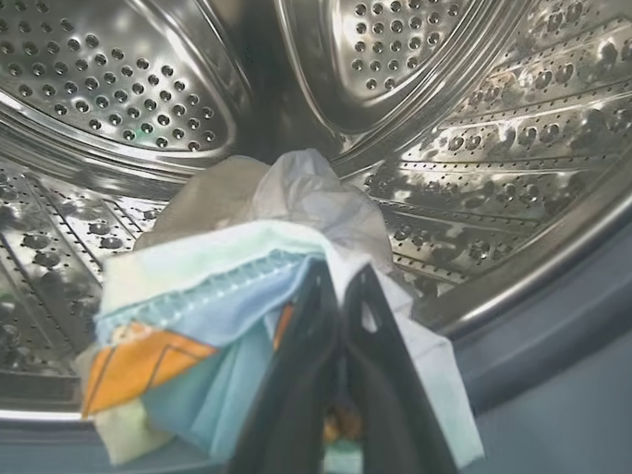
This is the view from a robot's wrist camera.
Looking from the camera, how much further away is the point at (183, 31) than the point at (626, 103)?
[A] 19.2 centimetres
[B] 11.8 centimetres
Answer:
B
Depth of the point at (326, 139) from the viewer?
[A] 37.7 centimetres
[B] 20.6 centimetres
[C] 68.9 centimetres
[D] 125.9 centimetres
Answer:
A
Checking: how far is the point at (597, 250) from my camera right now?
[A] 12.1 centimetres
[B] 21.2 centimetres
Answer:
A
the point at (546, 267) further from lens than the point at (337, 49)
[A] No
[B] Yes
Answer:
A
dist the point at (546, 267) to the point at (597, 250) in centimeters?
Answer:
1.5 centimetres
